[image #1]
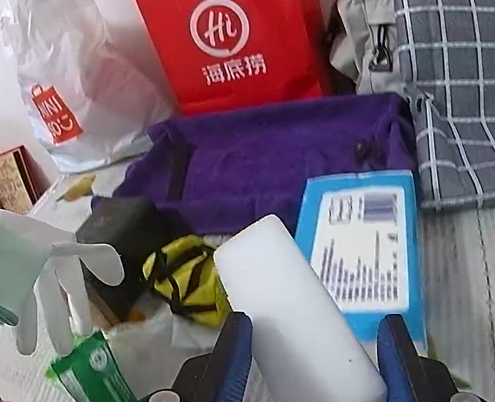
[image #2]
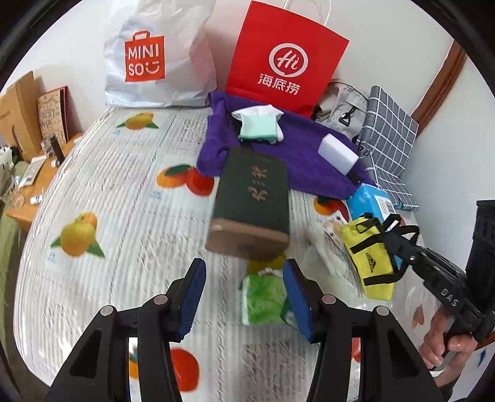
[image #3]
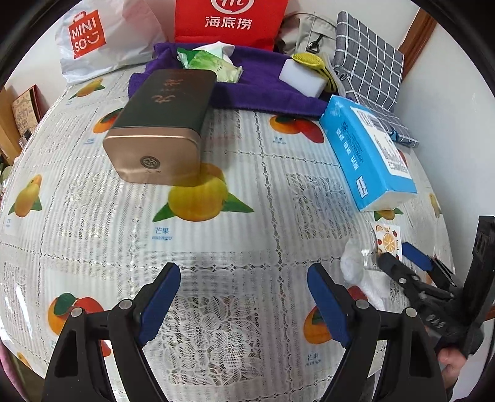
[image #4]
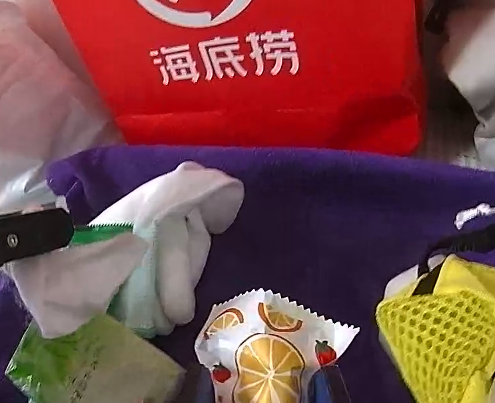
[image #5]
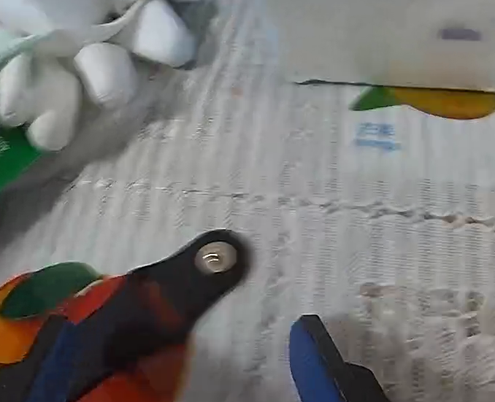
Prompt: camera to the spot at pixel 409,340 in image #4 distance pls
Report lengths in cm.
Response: roughly 10.2 cm

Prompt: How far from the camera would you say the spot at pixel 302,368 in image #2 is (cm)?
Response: roughly 16.4 cm

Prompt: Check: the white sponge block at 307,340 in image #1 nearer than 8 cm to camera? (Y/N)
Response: N

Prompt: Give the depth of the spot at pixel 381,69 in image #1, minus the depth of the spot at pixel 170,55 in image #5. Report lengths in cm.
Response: 29.9 cm

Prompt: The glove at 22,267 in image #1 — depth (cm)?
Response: roughly 21.7 cm

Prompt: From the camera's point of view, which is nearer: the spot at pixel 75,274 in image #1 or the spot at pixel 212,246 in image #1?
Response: the spot at pixel 75,274 in image #1

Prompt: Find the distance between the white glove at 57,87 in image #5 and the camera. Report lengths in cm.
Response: roughly 15.6 cm

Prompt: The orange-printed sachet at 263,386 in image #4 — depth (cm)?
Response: roughly 11.1 cm

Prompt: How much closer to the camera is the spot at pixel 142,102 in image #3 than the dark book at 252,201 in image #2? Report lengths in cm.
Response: 6.5 cm

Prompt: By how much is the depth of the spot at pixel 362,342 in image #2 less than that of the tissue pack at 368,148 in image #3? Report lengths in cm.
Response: 11.3 cm

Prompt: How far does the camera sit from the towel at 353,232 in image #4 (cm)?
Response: roughly 22.7 cm

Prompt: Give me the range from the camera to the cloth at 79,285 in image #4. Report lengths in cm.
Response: roughly 15.0 cm

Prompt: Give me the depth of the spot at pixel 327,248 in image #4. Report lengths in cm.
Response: roughly 22.4 cm

